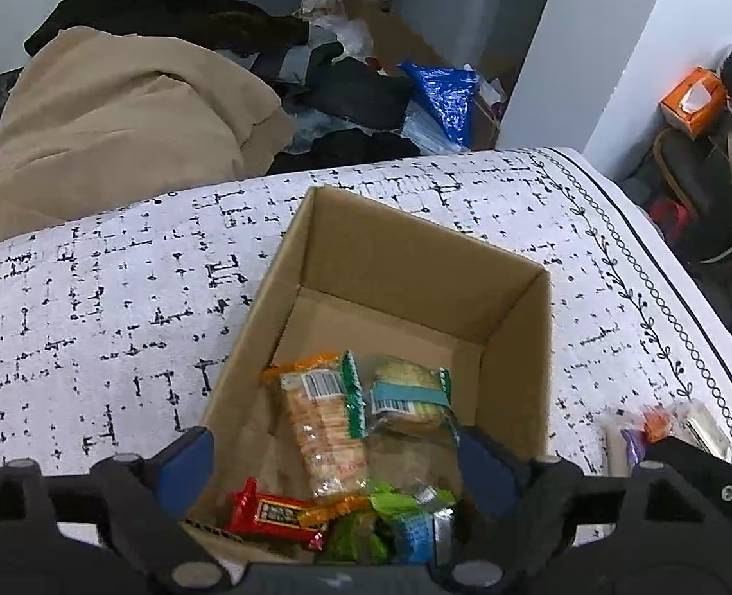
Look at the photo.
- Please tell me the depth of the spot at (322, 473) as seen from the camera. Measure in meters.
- 0.229 m
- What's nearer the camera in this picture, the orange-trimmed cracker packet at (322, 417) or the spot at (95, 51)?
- the orange-trimmed cracker packet at (322, 417)
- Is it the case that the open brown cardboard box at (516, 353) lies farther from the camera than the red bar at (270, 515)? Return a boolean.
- true
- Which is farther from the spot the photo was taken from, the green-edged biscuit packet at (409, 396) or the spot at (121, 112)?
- the spot at (121, 112)
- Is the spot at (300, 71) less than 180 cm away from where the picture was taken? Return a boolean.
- true
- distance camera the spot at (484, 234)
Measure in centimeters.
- 40.7 cm
